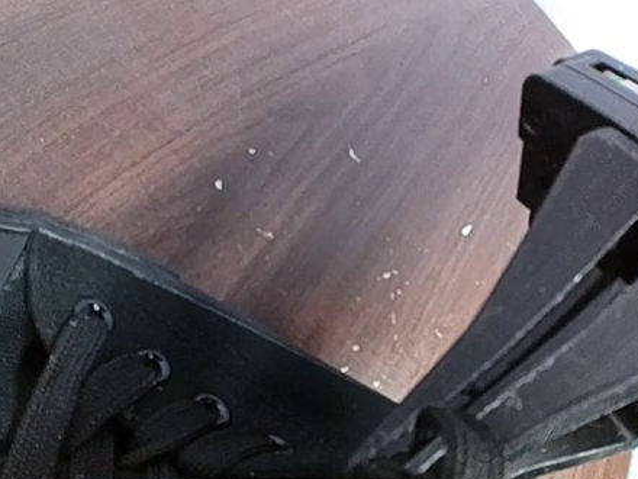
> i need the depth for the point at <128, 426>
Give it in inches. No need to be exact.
3
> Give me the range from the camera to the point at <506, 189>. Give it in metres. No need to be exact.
0.27
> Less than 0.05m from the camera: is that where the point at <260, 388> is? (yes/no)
no
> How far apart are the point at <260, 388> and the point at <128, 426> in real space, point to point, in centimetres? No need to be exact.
4
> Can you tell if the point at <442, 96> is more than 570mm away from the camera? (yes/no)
no
